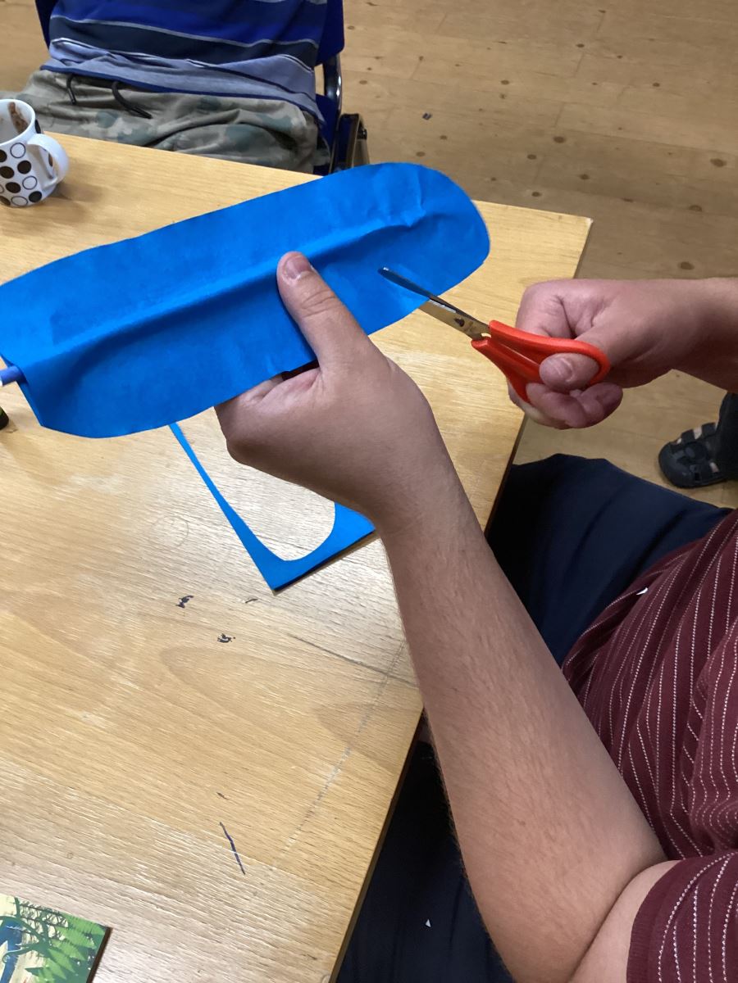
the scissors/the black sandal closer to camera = scissors
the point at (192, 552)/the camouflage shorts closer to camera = point at (192, 552)
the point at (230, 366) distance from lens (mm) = 663
